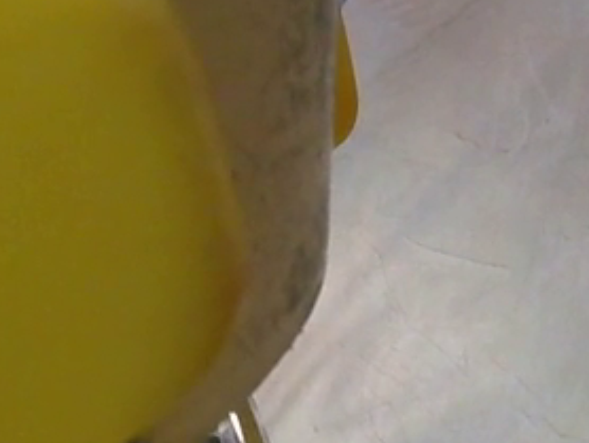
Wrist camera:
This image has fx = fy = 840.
Input: Depth of the surface at 371,98 minus depth of the surface at 503,352? Answer in centimeters. Reply in plain English.
Output: The surface at 371,98 is 18.9 cm farther back.
Input: Depth of the surface at 395,219 minus depth of the surface at 272,172? Answer in centimeters. Reply in plain English.
Output: The surface at 395,219 is 36.9 cm farther back.
Input: Depth of the surface at 414,325 minus depth of the surface at 511,378? Answer in centimeters. Reply in plain English.
Output: The surface at 414,325 is 6.9 cm farther back.
Input: What depth would a depth sensor at the camera report for the surface at 458,9? Answer in centimeters. Reply in plain English.
Output: 44.3 cm or so.
Input: Judging from the image, how far is the surface at 272,172 from the surface at 458,9? Answer in centimeters. Reply in plain English.
Output: ~41.9 cm
